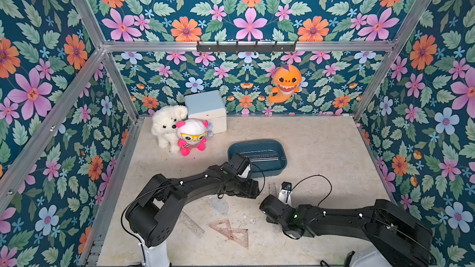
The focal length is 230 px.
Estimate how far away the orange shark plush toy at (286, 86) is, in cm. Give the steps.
Opposite edges: (274, 83), (299, 88)
True span: about 10.8 cm
Span in pixels = sqrt((299 - 274)^2 + (88 - 83)^2) = 25 px
Distance = focal length * true span / span in pixels = 230 * 10.8 / 25 = 99.4 cm
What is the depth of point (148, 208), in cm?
50.6
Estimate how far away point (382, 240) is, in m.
0.44
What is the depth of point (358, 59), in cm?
102.2
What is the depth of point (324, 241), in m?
0.84
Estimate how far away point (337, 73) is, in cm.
108.0
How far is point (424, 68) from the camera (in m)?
0.84
